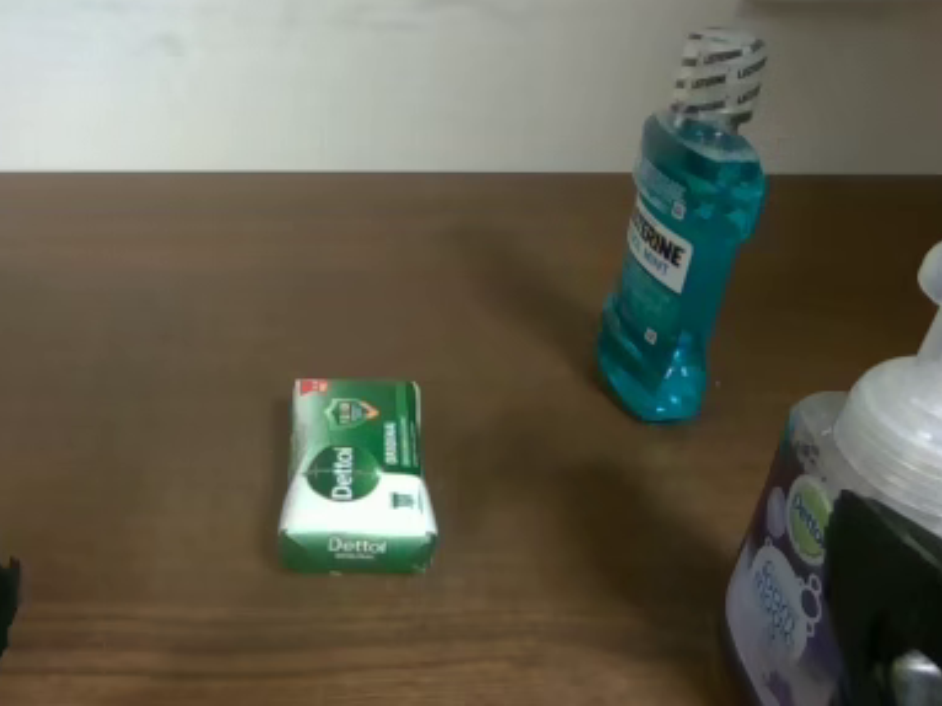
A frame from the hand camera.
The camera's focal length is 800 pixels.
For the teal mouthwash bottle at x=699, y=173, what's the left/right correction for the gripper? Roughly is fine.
right: 13 cm
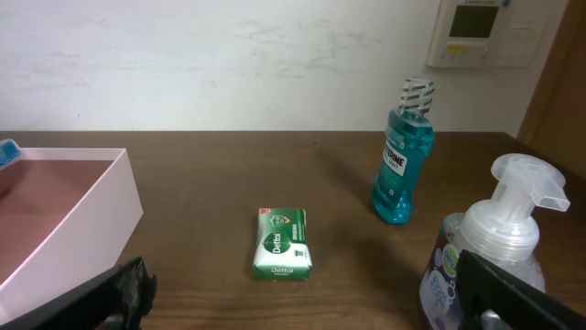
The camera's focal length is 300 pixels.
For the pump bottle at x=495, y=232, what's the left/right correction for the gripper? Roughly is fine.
right: 13 cm
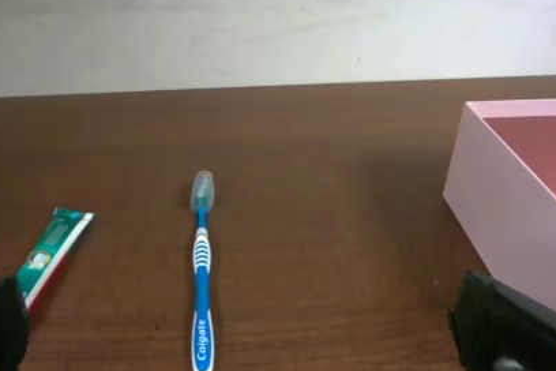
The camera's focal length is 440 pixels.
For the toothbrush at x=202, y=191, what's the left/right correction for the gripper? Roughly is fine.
left: 4 cm
